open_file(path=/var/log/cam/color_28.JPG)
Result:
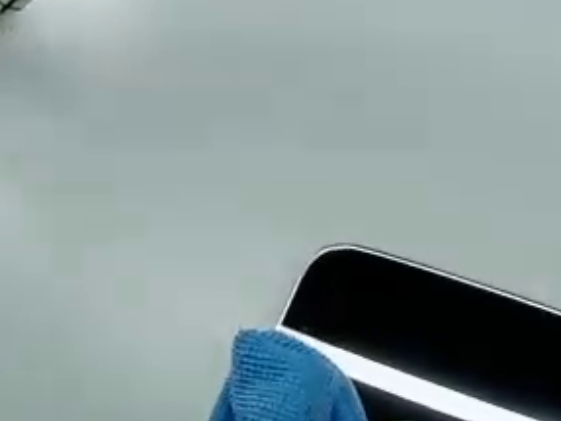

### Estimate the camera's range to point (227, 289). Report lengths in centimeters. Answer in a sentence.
From the viewpoint of this photo, point (227, 289) is 17.0 cm away.

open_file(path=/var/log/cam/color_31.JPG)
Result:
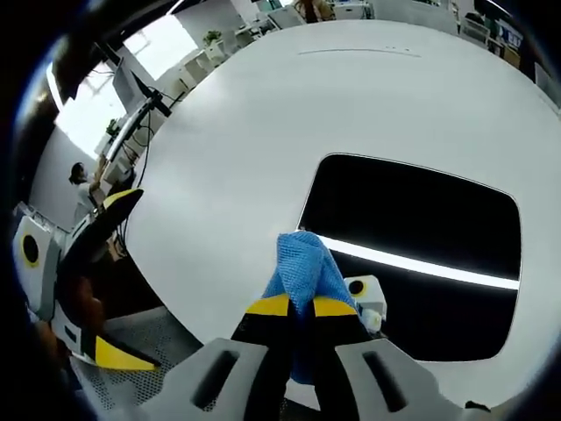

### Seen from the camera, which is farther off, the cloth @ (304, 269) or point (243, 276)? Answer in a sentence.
Depth comparison of the cloth @ (304, 269) and point (243, 276): the farther is point (243, 276).

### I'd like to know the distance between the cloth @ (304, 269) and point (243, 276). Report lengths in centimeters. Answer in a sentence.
The cloth @ (304, 269) and point (243, 276) are 8.2 cm apart.

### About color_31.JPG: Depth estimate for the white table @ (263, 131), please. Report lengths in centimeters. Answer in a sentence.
The depth of the white table @ (263, 131) is 23.8 cm.

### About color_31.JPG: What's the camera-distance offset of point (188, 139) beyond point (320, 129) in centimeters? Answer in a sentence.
The camera's distance to point (188, 139) is greater than its distance to point (320, 129) by 11.9 cm.

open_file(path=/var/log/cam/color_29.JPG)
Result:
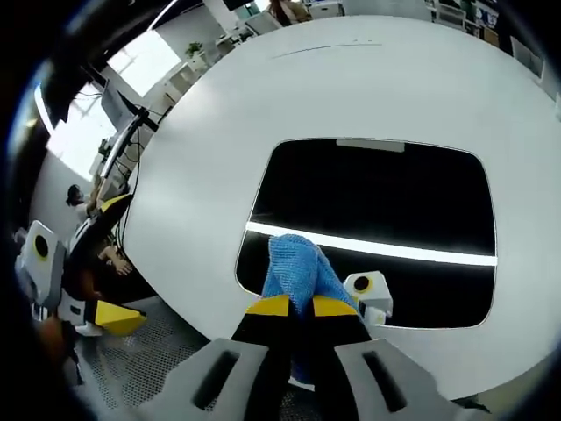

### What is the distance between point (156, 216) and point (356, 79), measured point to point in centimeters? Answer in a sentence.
Taking depth into account, point (156, 216) and point (356, 79) are 41.0 cm apart.

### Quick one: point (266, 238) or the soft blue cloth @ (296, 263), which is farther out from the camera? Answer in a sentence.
Ranking the soft blue cloth @ (296, 263) and point (266, 238) by depth, the farther comes out as point (266, 238).

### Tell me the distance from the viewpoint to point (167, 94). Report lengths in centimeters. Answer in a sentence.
Along the camera's viewing axis, point (167, 94) is 325.8 cm out.

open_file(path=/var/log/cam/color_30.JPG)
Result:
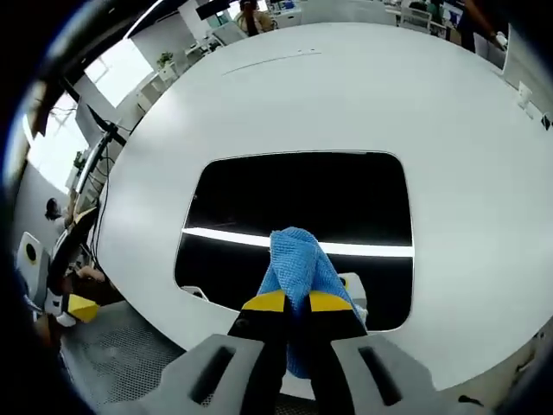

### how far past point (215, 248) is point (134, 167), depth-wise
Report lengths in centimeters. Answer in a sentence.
The range offset of point (134, 167) beyond point (215, 248) is 16.7 cm.

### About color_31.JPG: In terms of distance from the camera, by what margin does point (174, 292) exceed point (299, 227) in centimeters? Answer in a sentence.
The range offset of point (174, 292) beyond point (299, 227) is 2.5 cm.

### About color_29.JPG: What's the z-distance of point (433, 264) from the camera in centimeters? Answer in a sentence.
The distance from the camera to point (433, 264) is 10.4 cm.

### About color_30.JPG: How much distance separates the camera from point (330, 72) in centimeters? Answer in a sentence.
The distance between the lens and point (330, 72) is 26.3 cm.

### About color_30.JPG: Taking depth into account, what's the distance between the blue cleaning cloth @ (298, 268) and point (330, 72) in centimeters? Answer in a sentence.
The direct distance between the blue cleaning cloth @ (298, 268) and point (330, 72) works out to 34.5 cm.

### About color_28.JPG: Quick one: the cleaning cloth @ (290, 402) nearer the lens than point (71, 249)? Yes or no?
Yes

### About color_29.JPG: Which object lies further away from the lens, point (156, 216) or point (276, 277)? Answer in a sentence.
Out of point (156, 216) and point (276, 277), the one further from the camera is point (156, 216).

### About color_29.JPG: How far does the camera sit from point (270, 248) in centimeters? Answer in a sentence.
The distance between the lens and point (270, 248) is 12.0 cm.

